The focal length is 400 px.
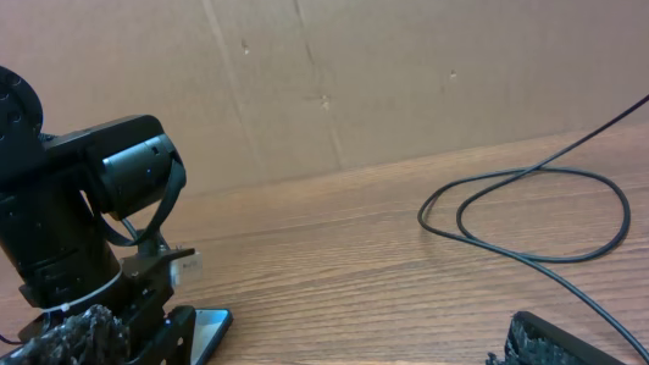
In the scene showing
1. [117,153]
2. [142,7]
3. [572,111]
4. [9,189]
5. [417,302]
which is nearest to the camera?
[9,189]

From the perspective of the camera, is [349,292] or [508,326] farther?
[349,292]

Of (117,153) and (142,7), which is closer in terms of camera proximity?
(117,153)

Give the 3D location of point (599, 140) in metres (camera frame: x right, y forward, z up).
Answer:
(0.345, 0.498, 0.052)

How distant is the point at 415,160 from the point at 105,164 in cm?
44.3

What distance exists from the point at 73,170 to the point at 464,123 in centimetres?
49.2

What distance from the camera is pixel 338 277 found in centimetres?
40.8

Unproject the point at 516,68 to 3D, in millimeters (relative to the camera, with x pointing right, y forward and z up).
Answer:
(255, 528, 151)

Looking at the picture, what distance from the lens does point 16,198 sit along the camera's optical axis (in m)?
0.238

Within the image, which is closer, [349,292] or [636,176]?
[349,292]

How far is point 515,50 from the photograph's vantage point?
0.518 metres

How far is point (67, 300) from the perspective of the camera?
25.9cm

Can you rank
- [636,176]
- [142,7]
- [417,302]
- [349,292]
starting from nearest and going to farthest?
[417,302]
[349,292]
[636,176]
[142,7]

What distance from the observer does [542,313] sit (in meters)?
0.298

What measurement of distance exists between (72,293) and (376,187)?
15.55 inches

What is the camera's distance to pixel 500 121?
1.848 feet

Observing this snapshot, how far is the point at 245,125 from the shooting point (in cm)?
64.7

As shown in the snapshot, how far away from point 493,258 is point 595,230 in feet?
0.307

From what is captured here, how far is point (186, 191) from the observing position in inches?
29.04

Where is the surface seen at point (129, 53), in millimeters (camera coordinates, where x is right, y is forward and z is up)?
(-313, 628, 209)

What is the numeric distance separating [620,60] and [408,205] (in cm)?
32.4

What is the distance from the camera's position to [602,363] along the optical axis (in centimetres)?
6.8

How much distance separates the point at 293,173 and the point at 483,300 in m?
0.408
